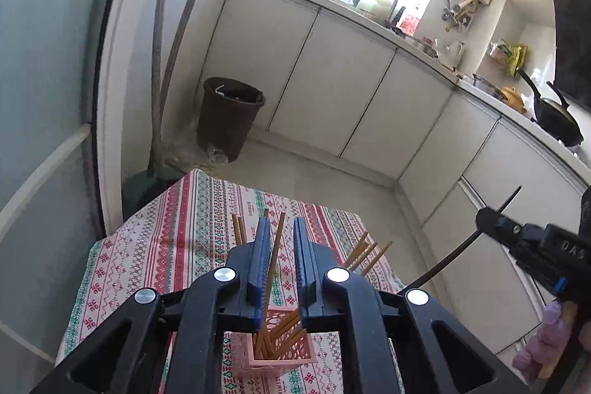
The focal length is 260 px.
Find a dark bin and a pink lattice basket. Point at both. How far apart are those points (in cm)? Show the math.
Dark bin: at (228, 111), depth ~ 92.0 cm
Pink lattice basket: at (300, 354), depth ~ 24.0 cm
Gap across the image ~ 46.8 cm
Depth gap = 92.0 - 24.0 = 68.0 cm
Total distance = sqrt(gap across the image**2 + depth gap**2) = sqrt(46.8**2 + 68.0**2) = 82.5 cm
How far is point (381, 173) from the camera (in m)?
1.39
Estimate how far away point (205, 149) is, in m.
0.98
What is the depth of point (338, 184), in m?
1.29
